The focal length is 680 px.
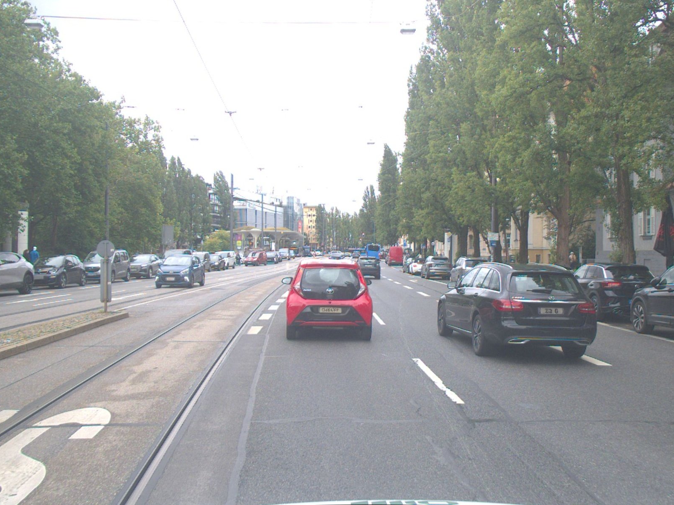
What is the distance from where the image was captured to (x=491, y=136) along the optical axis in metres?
46.1

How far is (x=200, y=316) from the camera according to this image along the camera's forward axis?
680 inches

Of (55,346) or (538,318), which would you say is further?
(55,346)

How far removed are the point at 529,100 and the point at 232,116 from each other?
16129mm

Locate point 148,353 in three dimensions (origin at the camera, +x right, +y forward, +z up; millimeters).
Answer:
(-2910, 10658, -1493)

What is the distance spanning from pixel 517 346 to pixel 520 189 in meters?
27.7

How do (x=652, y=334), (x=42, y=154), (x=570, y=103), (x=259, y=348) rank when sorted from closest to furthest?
1. (x=259, y=348)
2. (x=652, y=334)
3. (x=570, y=103)
4. (x=42, y=154)

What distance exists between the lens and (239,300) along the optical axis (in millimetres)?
23367

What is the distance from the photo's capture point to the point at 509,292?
9736 mm

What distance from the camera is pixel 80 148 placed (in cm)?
5493

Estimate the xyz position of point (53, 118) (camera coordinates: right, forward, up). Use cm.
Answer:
(-1944, 4762, 879)

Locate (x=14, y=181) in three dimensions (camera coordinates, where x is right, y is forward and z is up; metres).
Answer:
(-18.91, 40.78, 3.96)

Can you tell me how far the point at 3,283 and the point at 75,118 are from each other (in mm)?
28729

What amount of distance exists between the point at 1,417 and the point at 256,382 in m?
2.85

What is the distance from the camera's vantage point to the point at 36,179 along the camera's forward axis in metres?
47.8

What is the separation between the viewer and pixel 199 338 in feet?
41.9

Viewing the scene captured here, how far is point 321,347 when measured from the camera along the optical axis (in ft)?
38.5

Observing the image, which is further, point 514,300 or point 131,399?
point 514,300

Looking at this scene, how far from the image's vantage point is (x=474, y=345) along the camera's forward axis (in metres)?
12.4

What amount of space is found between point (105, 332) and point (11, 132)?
129 ft

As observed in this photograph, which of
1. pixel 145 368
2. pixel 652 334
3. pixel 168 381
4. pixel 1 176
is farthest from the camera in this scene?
pixel 1 176

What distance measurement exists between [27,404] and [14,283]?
2217 centimetres

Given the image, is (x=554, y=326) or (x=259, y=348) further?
(x=259, y=348)
